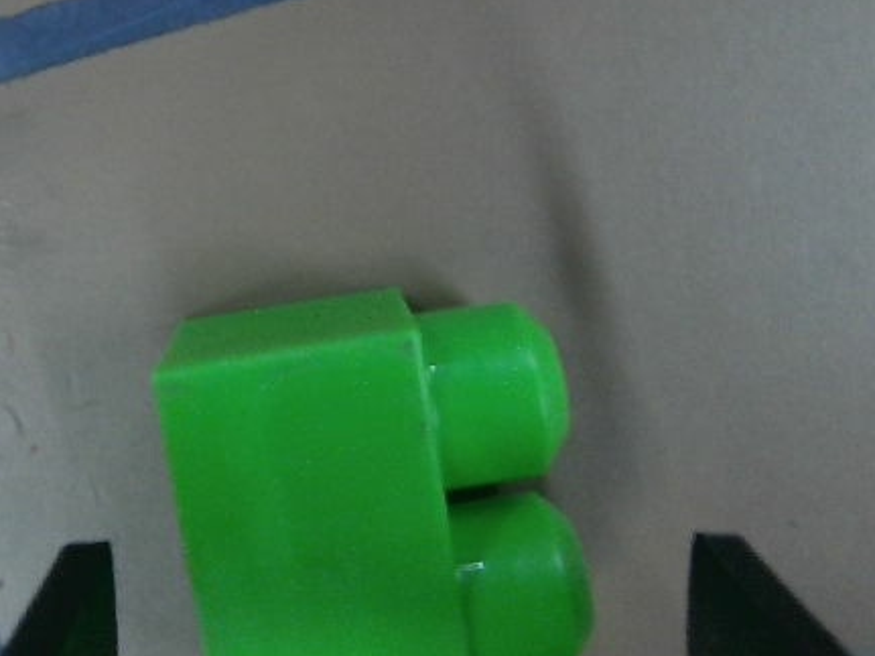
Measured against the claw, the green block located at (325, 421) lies left.
